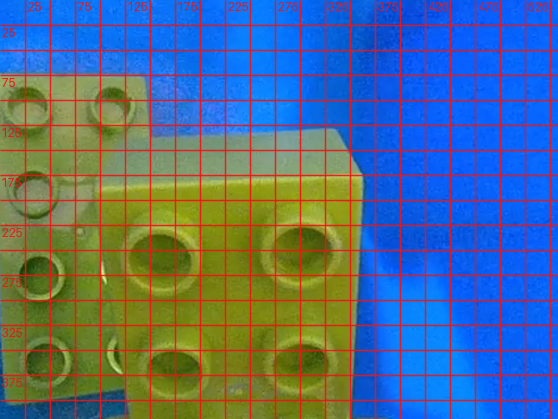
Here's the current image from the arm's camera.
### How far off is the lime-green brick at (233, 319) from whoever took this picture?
73 mm.

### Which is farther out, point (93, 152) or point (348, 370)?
Point (93, 152).

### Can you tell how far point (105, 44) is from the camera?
129 mm.

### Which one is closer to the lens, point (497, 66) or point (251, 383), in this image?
Point (251, 383).

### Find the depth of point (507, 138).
105 mm.

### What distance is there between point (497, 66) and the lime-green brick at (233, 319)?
70 mm.

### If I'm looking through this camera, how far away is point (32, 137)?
110 mm.

